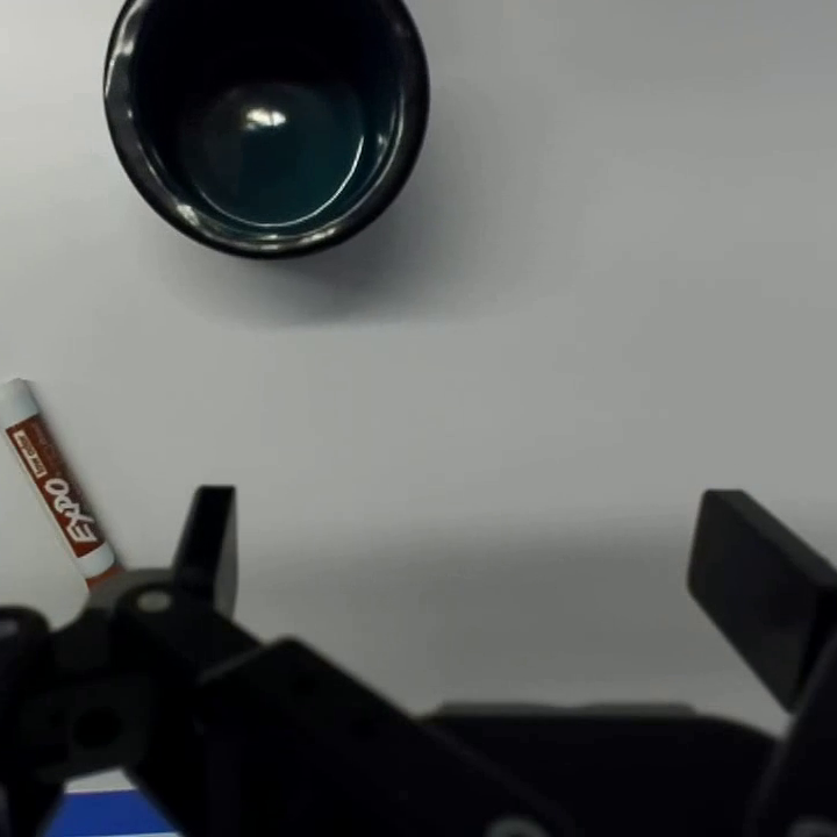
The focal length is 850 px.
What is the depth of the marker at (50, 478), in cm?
37.5
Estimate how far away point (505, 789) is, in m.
0.07
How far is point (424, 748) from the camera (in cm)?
8.0
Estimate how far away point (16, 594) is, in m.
0.39
